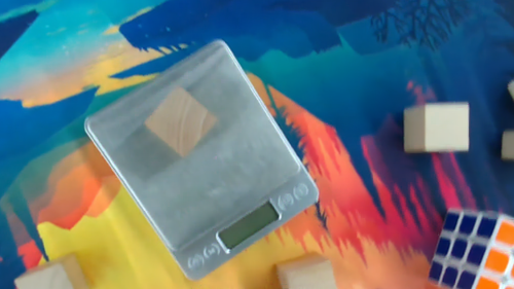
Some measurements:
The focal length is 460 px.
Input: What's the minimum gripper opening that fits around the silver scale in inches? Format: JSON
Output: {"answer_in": 4.1}
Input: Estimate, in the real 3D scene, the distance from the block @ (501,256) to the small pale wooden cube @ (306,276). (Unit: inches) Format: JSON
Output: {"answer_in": 4.7}
